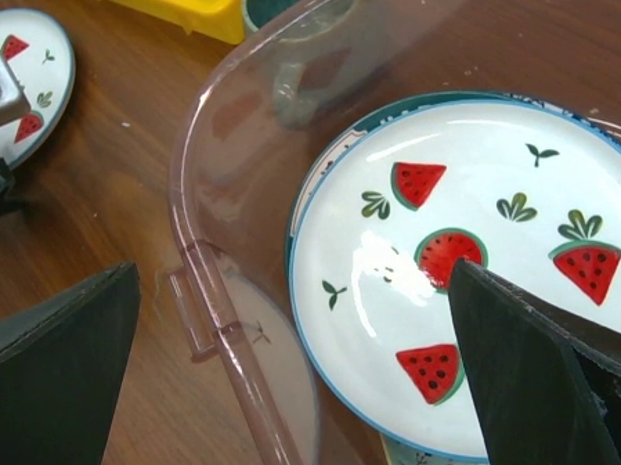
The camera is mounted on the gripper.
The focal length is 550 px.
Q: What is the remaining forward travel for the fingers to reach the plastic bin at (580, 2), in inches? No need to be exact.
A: 8
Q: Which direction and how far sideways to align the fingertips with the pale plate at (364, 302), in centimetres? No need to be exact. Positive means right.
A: +4
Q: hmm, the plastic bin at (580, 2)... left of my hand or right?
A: right
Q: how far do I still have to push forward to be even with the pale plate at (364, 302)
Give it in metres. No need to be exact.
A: 0.08
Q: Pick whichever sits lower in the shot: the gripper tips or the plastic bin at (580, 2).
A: the gripper tips
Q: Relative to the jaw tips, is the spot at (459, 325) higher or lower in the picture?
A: lower
